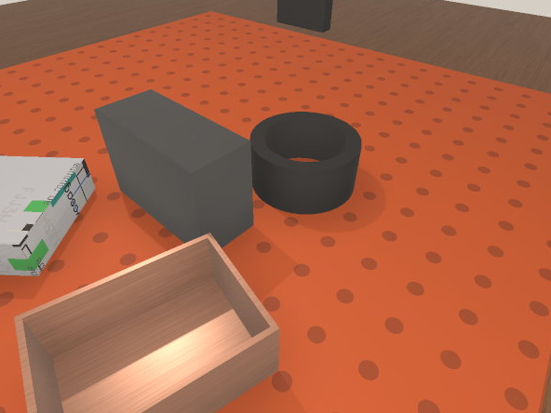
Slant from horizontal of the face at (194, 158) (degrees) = 0 degrees
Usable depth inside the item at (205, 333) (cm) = 4.3 centimetres
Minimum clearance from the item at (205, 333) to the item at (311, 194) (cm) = 8.8 centimetres
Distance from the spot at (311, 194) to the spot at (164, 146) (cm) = 12.7 centimetres
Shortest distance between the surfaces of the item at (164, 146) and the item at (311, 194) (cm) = 2.8 centimetres
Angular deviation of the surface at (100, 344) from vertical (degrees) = 90 degrees
